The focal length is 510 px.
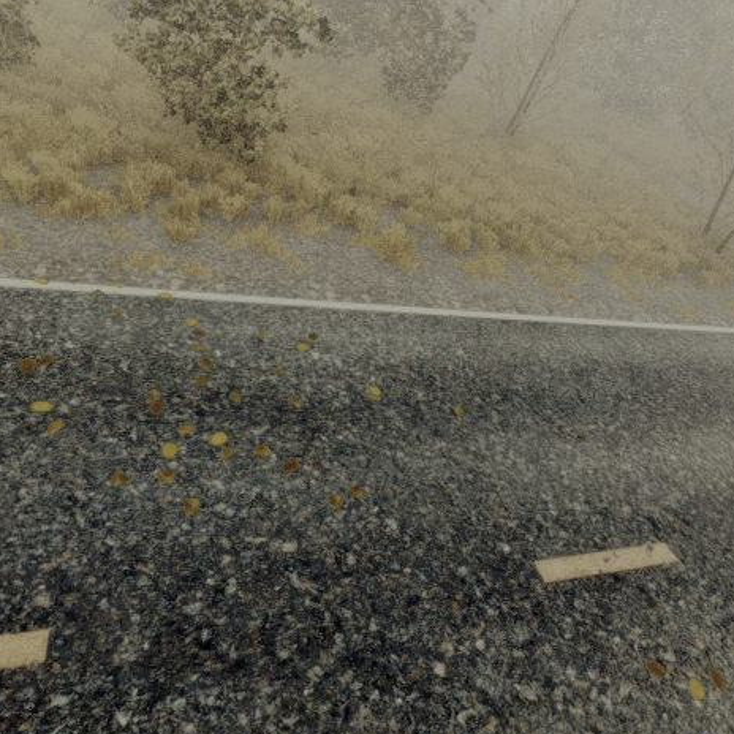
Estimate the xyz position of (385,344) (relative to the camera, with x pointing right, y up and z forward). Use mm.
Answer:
(195, 284, 6008)

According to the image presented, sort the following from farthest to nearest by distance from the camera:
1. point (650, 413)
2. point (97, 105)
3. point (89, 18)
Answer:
point (89, 18) → point (97, 105) → point (650, 413)

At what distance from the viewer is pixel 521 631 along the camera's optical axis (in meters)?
3.80

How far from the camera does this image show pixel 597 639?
3964 mm

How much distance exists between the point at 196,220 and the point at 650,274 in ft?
30.6

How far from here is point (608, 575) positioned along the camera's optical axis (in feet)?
14.6

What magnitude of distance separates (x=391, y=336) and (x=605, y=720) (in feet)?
13.1

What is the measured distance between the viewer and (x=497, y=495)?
4701 mm

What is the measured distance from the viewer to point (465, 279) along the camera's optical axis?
27.5ft

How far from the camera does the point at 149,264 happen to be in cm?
601

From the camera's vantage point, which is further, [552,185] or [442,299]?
[552,185]

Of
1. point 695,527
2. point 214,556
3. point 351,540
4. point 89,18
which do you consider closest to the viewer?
point 214,556

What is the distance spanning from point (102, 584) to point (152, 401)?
161 centimetres

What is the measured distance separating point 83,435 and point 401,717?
2.94 m

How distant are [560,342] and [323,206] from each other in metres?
4.48

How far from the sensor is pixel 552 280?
9.33 metres

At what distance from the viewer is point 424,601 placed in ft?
12.2

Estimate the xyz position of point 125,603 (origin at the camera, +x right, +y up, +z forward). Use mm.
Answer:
(-1489, -1448, 3047)

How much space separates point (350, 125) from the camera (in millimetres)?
13031

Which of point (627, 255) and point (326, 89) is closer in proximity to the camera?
point (627, 255)

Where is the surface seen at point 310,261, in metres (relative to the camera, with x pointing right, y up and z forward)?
(-0.84, 1.55, 7.31)

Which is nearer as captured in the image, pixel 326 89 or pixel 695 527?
pixel 695 527

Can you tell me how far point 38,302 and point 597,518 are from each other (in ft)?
18.8
